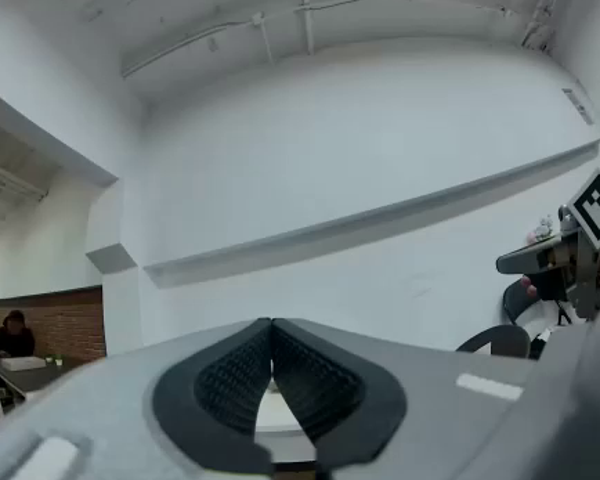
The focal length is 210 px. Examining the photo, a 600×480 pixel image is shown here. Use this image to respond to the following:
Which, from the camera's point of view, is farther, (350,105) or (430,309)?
(350,105)

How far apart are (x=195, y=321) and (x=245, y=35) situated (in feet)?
7.641

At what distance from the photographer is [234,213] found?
4.016 ft

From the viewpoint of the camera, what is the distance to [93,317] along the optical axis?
1344 mm

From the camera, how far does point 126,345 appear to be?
3.431ft

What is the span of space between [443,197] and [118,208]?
7.427 feet

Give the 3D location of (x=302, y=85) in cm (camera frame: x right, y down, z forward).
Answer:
(5.0, -125.8, 143.9)

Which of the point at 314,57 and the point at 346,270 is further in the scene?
the point at 314,57

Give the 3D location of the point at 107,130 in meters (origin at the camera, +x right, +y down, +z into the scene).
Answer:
(-1.455, -0.814, 1.051)

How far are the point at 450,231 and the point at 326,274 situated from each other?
33.98 inches

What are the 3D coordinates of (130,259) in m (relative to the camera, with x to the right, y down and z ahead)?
(-1.120, 0.157, 1.128)

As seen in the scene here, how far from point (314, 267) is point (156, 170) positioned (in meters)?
1.423

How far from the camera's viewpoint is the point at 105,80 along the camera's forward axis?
0.977 meters

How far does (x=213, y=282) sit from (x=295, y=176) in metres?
0.878

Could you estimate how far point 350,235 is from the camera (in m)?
1.308

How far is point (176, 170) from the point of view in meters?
1.350

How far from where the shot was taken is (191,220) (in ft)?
4.068

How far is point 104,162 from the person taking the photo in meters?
1.031

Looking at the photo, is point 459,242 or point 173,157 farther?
point 173,157

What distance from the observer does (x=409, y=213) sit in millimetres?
1307

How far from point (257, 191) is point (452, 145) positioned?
4.473 ft
